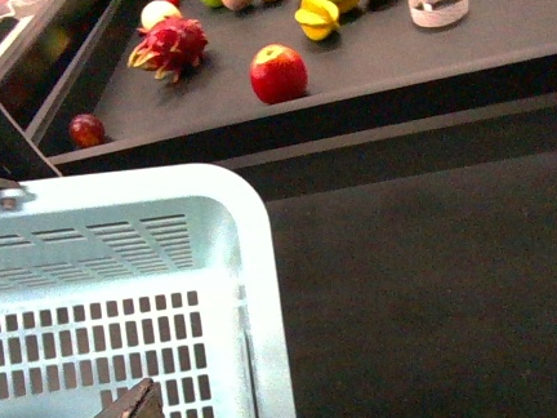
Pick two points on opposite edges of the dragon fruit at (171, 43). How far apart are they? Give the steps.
Real size ≈ 13.1 cm
Endpoints: (156, 78), (183, 18)
Apparent size = √((183 − 156)² + (78 − 18)²) = 66 px
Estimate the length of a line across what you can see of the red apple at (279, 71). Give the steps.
Real size ≈ 8.9 cm
Endpoints: (250, 79), (304, 66)
Apparent size = √((304 − 250)² + (79 − 66)²) = 56 px
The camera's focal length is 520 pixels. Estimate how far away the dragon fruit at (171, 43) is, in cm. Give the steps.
Depth = focal length × real size / apparent size = 520 × 13.1 / 66 = 103.2 cm
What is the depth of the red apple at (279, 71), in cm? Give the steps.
Depth = focal length × real size / apparent size = 520 × 8.9 / 56 = 82.6 cm
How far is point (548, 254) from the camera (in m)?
0.54
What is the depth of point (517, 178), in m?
0.60
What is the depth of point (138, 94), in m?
1.02
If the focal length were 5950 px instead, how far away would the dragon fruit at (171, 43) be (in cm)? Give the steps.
Depth = focal length × real size / apparent size = 5950 × 13.1 / 66 = 1181.0 cm
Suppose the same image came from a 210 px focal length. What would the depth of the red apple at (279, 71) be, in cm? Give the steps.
Depth = focal length × real size / apparent size = 210 × 8.9 / 56 = 33.4 cm
